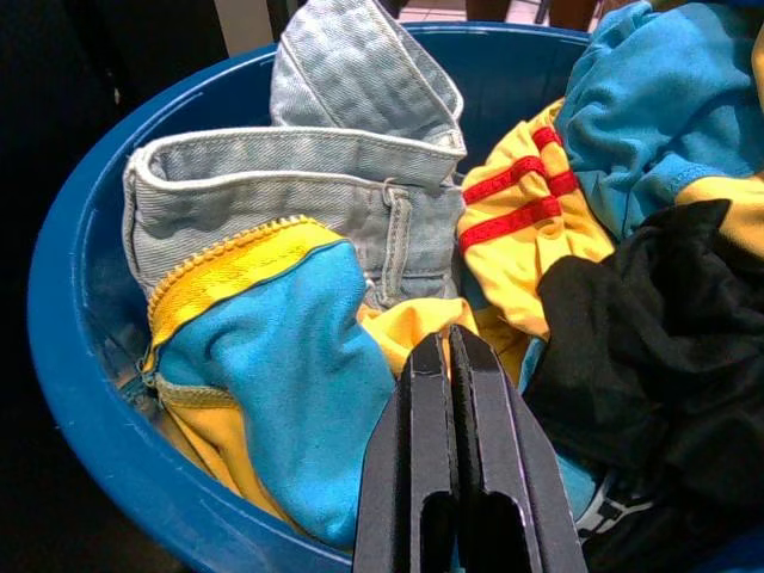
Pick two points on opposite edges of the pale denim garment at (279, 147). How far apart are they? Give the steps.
Physical span: about 12.4 cm
Opposite edges: (156, 140), (459, 158)
Span in pixels = sqrt((459 - 156)^2 + (158 - 140)^2) = 304 px
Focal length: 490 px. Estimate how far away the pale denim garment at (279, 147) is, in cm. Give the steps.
Depth = focal length * physical span / span in pixels = 490 * 12.4 / 304 = 20.0 cm
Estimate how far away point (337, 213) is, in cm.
18.7
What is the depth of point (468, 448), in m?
0.074
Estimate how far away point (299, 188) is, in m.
0.175
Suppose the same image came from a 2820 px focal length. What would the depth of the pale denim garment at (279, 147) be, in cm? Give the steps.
Depth = focal length * physical span / span in pixels = 2820 * 12.4 / 304 = 115.0 cm
